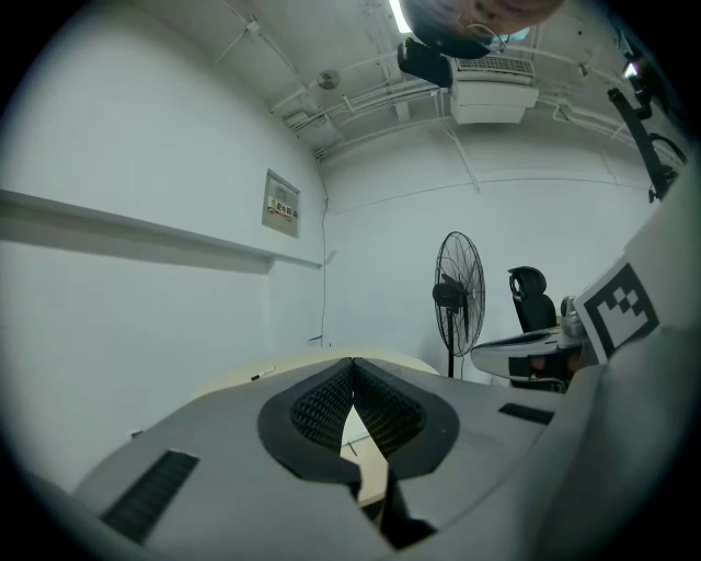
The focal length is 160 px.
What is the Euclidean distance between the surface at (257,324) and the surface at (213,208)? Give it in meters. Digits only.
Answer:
0.94
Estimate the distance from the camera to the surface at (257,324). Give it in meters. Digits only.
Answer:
1.25
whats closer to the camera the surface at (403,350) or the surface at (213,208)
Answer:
surface at (213,208)
